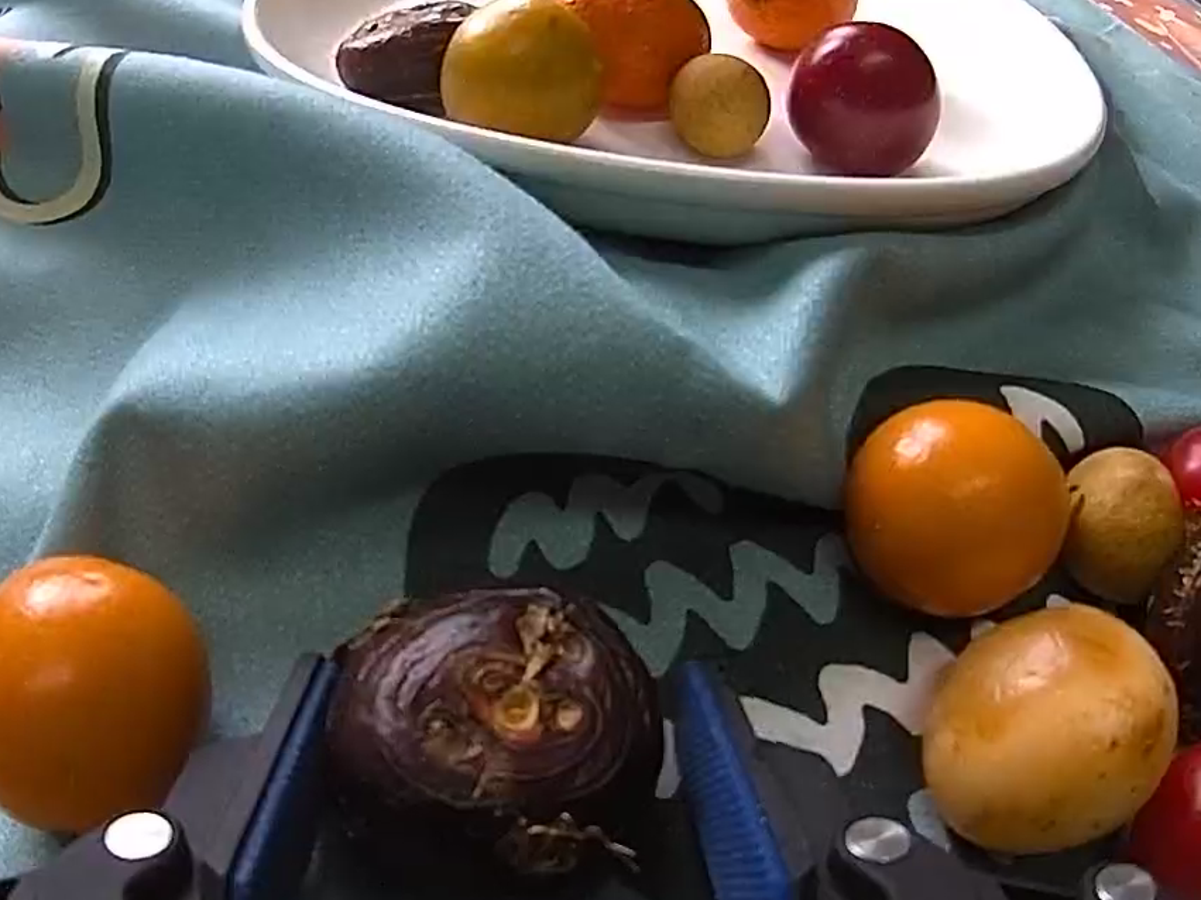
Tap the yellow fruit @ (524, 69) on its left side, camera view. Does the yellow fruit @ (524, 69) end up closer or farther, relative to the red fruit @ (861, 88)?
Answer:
closer
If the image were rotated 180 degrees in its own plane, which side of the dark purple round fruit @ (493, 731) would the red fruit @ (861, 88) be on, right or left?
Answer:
left
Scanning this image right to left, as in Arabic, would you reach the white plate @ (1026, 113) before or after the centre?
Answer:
before
